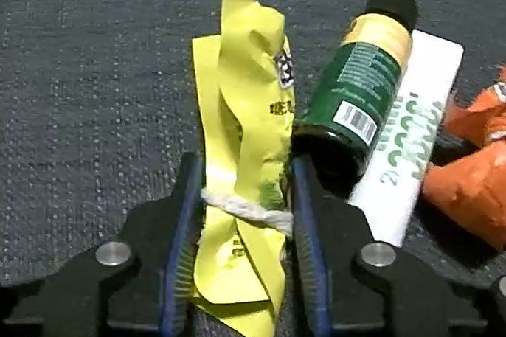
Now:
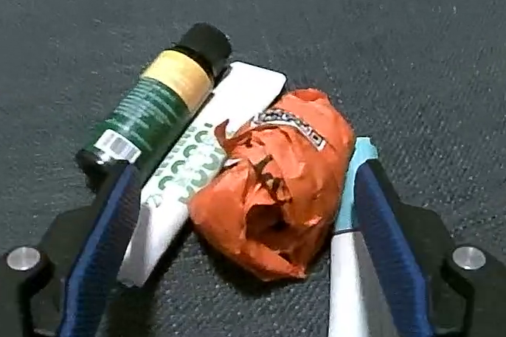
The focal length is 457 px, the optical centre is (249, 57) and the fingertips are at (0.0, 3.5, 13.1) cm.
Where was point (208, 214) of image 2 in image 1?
[485, 187]
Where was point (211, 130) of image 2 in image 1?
[422, 101]
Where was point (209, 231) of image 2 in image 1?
[474, 205]
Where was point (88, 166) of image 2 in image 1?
[309, 142]
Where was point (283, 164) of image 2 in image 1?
out of view
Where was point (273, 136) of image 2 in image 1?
out of view
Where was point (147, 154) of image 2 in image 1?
[379, 128]
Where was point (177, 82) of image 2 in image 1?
[395, 49]
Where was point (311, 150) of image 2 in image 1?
out of view
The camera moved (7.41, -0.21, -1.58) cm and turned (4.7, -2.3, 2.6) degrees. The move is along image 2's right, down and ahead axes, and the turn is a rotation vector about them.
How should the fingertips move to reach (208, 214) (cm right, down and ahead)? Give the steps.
Same point in image 1: (485, 187)
Lens distortion: too large to triangulate
Depth by eye: about 11.2 cm
Right of the camera: about -1.1 cm
Down from the camera: about 4.0 cm
Offset = (right, down, depth) - fingertips = (-1.1, 4.0, 11.2) - (0.0, 3.5, 13.1) = (-1.1, 0.5, -1.9) cm
Would the fingertips close on that exact spot? yes
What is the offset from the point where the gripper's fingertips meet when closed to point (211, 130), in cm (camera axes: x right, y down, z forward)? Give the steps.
Same point in image 1: (422, 101)
Lens distortion: small
With the camera's turn undone = (422, 101) rotated by (-4.7, 2.3, -2.6) degrees = (448, 132)
Disparity in x = 448 - 211 = 237 px
Pixels from centre = 448 - 249 = 199 px
Depth = (focal length * move right - pixels from centre * move ahead) / disparity = (457 * 7.41 - 199 * (-1.58)) / 237 = (3386.37 - (-314.42)) / 237 = 3700.79 / 237 = 15.6 cm
Right of the camera = (x - centre x) * depth / focal length = (211 - 249) * 15.6 / 457 = -1.3 cm
Down from the camera = (y - centre y) * depth / focal length = (130 - 57) * 15.6 / 457 = 2.5 cm
Offset = (right, down, depth) - fingertips = (-1.3, 2.5, 15.6) - (0.0, 3.5, 13.1) = (-1.3, -1.0, 2.5) cm
Would the fingertips close on that exact spot? no
